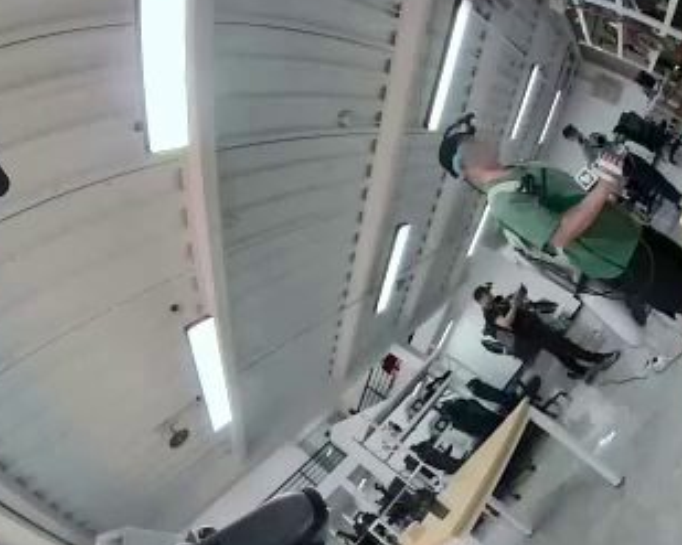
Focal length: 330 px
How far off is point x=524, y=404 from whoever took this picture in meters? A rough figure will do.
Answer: Approximately 1.7 meters
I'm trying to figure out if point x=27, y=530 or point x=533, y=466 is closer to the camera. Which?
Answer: Point x=27, y=530
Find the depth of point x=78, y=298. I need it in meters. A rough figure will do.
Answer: Approximately 1.7 meters
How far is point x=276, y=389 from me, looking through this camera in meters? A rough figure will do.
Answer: Approximately 3.9 meters
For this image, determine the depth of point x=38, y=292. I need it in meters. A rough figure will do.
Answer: Approximately 1.5 meters
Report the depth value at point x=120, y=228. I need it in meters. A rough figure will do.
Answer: Approximately 1.8 meters
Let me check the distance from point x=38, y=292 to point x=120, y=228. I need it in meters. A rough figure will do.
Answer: Approximately 0.6 meters
